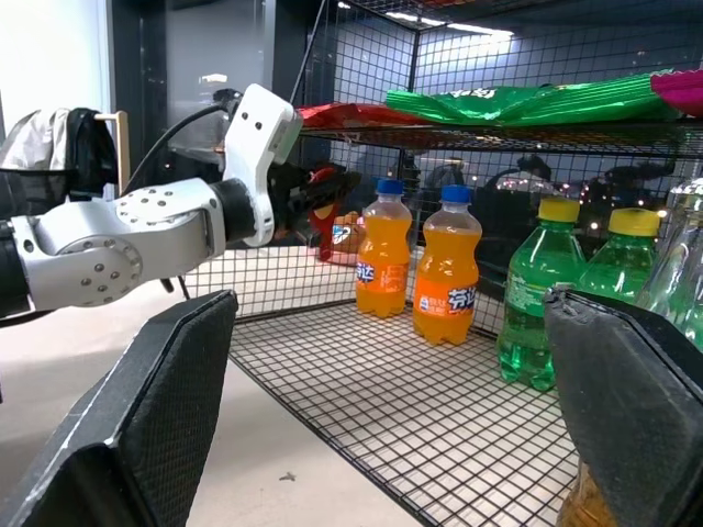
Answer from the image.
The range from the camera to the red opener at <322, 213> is 38.7cm.
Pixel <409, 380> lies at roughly 36.2cm from the camera.
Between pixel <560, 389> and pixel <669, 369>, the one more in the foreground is pixel <669, 369>.
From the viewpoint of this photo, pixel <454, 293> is 41.1cm away.
